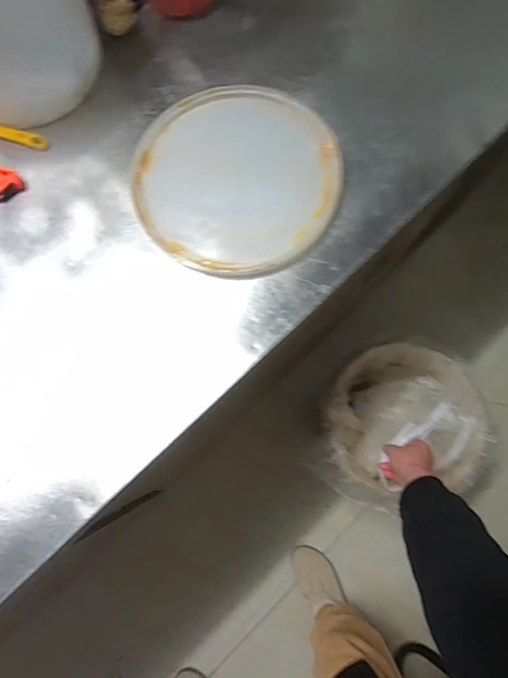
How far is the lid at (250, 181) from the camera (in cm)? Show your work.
Endpoints: (130, 181), (343, 181)
Physical size ≈ 22.6 cm
Size in pixels = 343 - 130 = 213 px
Focal length ≈ 400 px
Distance from the camera = focal length · physical size / size in pixels = 400 · 22.6 / 213 = 42.4 cm
